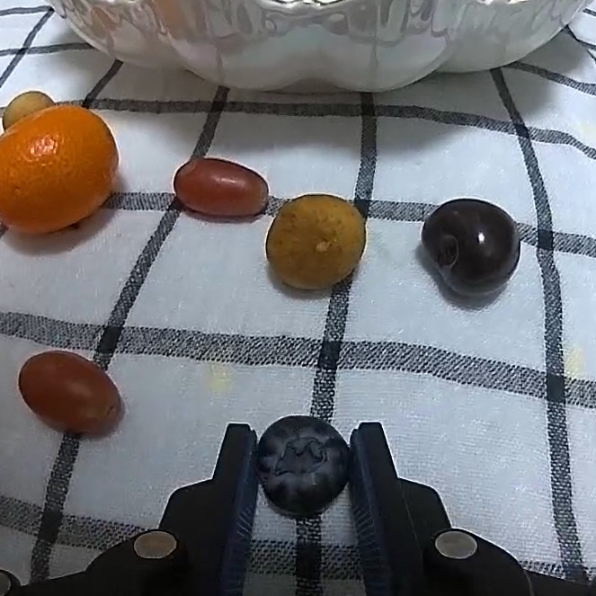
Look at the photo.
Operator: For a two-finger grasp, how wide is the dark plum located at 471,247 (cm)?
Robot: Something like 2.6 cm.
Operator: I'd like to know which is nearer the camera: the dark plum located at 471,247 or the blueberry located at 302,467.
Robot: That's the blueberry.
